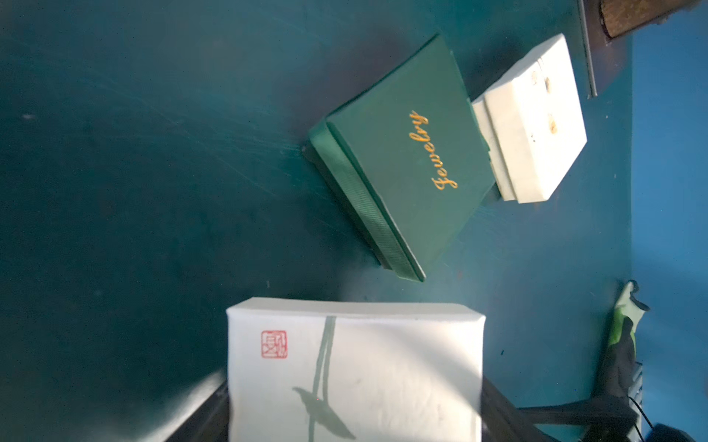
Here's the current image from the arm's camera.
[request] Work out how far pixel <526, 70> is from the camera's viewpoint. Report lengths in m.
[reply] 0.16 m.
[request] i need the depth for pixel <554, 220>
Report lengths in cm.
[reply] 27 cm.
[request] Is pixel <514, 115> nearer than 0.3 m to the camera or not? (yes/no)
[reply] Yes.
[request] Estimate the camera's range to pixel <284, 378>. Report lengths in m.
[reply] 0.08 m.
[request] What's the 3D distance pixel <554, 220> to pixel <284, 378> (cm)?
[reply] 32 cm.
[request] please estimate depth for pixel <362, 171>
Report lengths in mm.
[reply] 102 mm.
